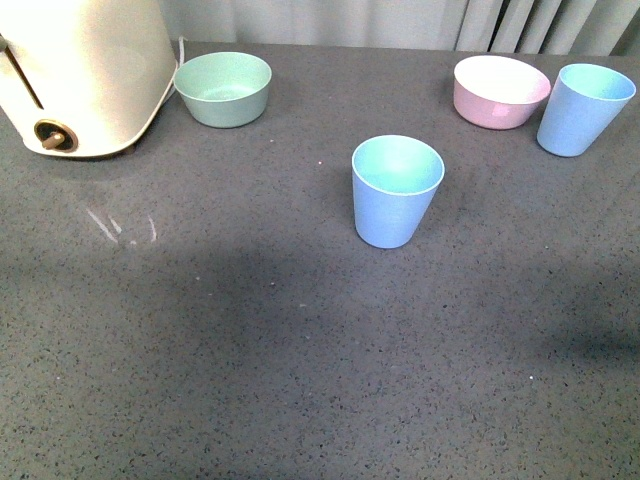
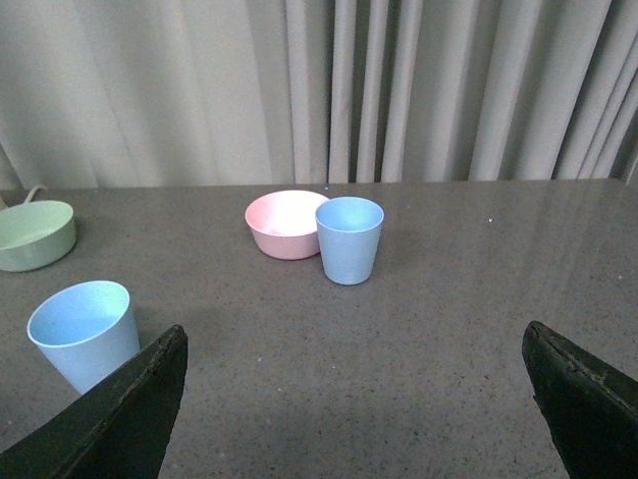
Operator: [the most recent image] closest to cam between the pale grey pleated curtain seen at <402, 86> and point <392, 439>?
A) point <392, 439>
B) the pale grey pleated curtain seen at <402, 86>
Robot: A) point <392, 439>
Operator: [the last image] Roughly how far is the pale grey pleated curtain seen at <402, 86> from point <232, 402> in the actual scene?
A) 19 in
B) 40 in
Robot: A) 19 in
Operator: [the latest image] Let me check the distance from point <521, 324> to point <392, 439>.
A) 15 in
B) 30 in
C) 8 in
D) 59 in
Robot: C) 8 in
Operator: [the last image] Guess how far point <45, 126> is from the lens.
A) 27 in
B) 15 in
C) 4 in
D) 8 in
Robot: A) 27 in
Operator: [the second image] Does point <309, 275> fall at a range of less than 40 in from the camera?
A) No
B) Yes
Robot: B) Yes
